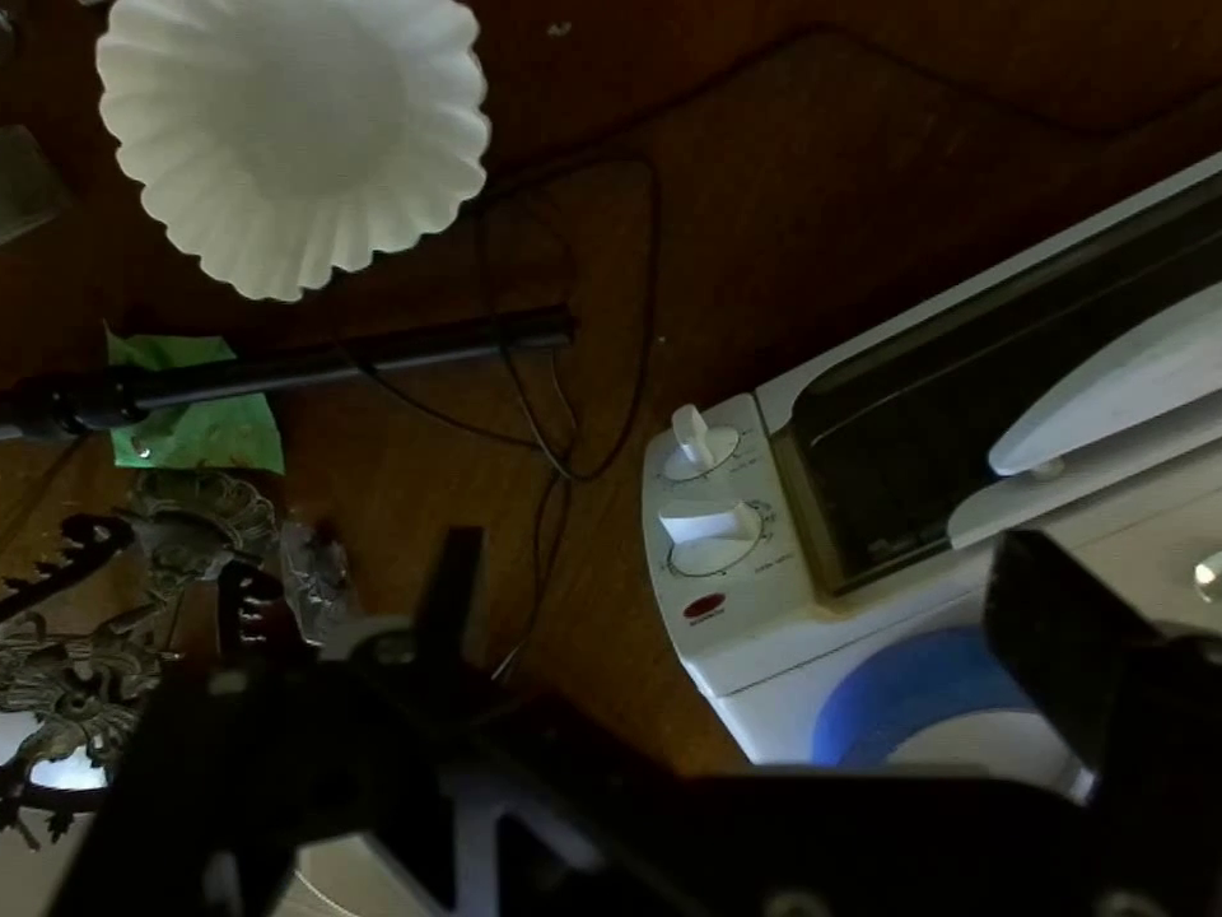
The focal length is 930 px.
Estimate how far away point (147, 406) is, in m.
0.469
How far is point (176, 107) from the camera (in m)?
0.400
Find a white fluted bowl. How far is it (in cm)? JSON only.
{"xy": [288, 106], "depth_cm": 42.9}
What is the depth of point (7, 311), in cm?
49.0
